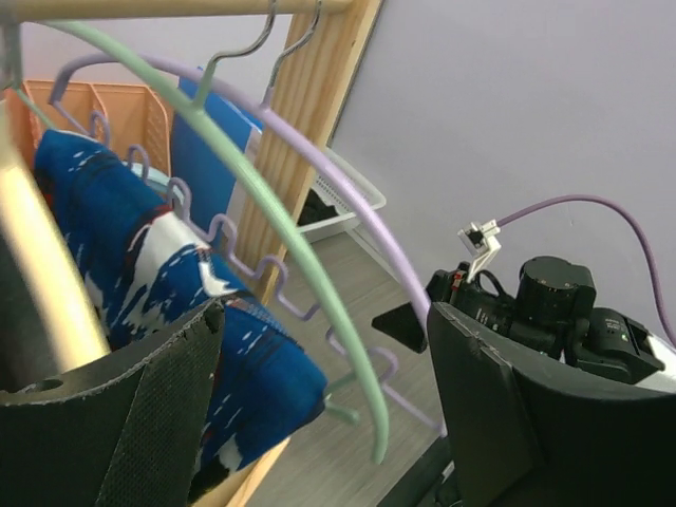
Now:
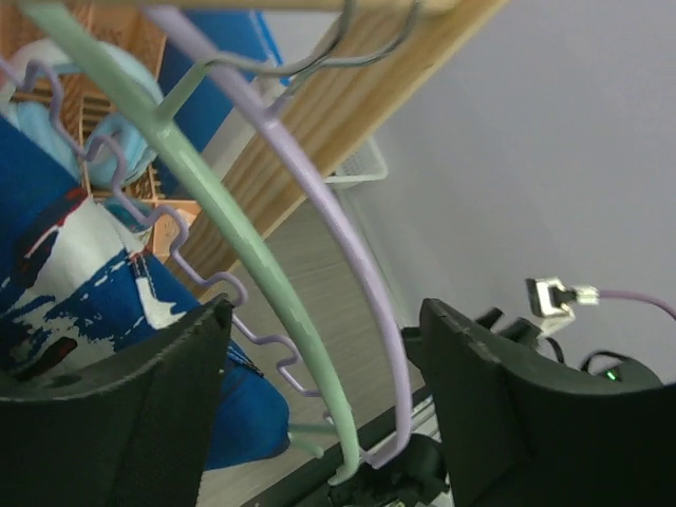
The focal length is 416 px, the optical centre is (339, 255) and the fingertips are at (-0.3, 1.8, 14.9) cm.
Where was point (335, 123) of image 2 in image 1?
[309, 113]
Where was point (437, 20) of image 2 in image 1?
[345, 13]
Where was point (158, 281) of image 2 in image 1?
[218, 268]
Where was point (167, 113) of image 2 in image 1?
[199, 103]
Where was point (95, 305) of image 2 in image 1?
[171, 281]
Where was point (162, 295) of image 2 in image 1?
[219, 275]
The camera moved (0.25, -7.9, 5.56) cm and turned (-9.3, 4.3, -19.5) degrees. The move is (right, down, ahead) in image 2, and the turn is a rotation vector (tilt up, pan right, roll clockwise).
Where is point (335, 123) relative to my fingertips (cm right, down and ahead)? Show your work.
Same point in image 1: (309, 113)
Lens distortion: small
With the camera's turn undone = (309, 113) rotated by (9.3, -4.3, 19.5) degrees = (340, 25)
Parallax in y = 25 - 123 = -98 px
Pixels from centre = 25 - 255 = -230 px
Depth = (focal length × move down - pixels from centre × move ahead) / parallax = (416 × (-7.9) - (-230) × 5.56) / (-98) = (-3286.4 - (-1278.8)) / (-98) = -2007.6 / (-98) = 20.5 cm
Right of the camera = (x - centre x) × depth / focal length = (335 - 339) × 20.5 / 416 = -0.2 cm
Down from the camera = (y - centre y) × depth / focal length = (123 - 255) × 20.5 / 416 = -6.5 cm
Offset = (right, down, depth) - fingertips = (-0.2, -6.5, 20.5) - (-0.3, 1.8, 14.9) = (0.1, -8.3, 5.6) cm
If I closed now, would that point be between the fingertips? no
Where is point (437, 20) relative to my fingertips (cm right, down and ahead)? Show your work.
Same point in image 1: (345, 13)
Lens distortion: small
With the camera's turn undone = (345, 13) rotated by (9.3, -4.3, 19.5) degrees = (415, -72)
Parallax in y = -72 - 20 = -92 px
Pixels from centre = -72 - 255 = -327 px
Depth = (focal length × move down - pixels from centre × move ahead) / parallax = (416 × (-7.9) - (-327) × 5.56) / (-92) = (-3286.4 - (-1818.12)) / (-92) = -1468.28 / (-92) = 16.0 cm
Right of the camera ≈ 3.8 cm
Down from the camera ≈ -9.2 cm
Offset = (right, down, depth) - fingertips = (3.8, -9.2, 16.0) - (-0.3, 1.8, 14.9) = (4.1, -11.0, 1.1) cm
If I closed now, would that point be between the fingertips? no
